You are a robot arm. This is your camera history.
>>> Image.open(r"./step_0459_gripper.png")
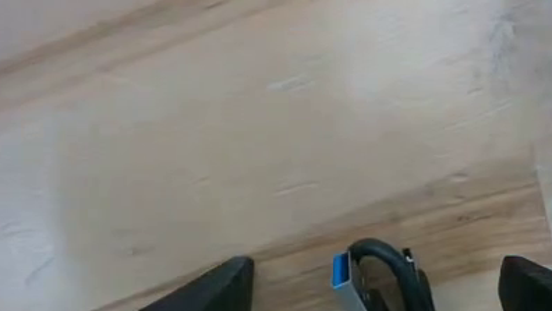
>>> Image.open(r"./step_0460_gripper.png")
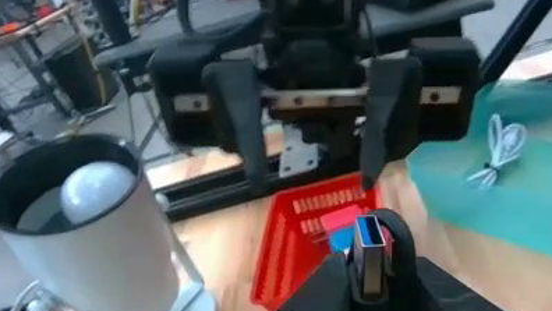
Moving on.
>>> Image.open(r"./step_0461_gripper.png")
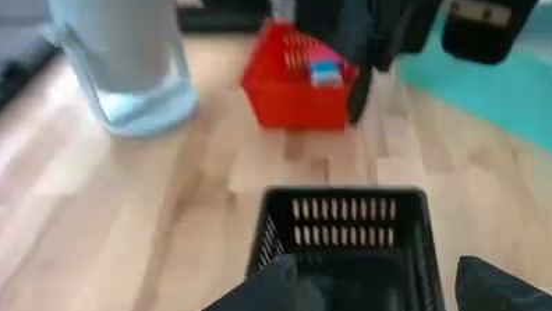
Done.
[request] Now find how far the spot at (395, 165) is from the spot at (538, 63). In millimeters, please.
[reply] 274
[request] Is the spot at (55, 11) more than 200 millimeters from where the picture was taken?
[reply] yes
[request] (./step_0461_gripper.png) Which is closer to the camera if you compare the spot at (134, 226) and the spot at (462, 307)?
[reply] spot at (462, 307)
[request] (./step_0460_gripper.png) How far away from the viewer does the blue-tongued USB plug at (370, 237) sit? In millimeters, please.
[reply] 91
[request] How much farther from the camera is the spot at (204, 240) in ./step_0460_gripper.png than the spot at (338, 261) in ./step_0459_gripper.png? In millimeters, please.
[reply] 451
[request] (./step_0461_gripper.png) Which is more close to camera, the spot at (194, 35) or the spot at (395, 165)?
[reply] spot at (395, 165)
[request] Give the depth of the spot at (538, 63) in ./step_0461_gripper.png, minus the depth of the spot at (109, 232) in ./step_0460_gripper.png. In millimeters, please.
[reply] 207
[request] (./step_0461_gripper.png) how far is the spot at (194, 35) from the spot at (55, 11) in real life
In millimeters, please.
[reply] 262
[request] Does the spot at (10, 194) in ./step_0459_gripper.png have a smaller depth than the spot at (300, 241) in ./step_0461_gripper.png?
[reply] yes
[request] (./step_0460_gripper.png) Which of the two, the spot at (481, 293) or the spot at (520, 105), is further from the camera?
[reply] spot at (520, 105)
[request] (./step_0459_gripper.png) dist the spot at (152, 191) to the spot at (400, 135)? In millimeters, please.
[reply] 55
